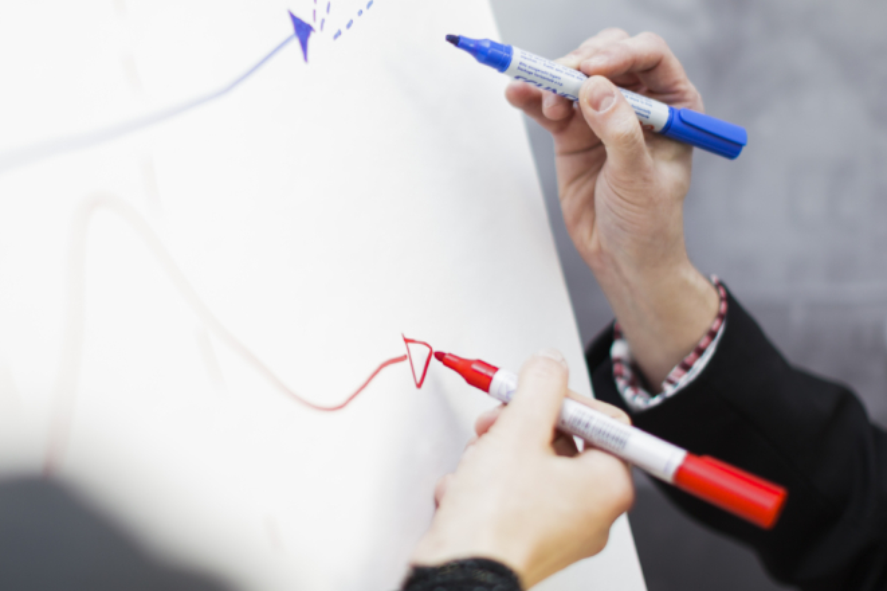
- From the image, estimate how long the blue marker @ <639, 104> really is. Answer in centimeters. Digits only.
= 16.5
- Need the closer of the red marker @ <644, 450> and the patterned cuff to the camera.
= red marker
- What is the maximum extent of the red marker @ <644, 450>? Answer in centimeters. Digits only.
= 14.6
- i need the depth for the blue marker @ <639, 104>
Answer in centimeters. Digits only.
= 44.3
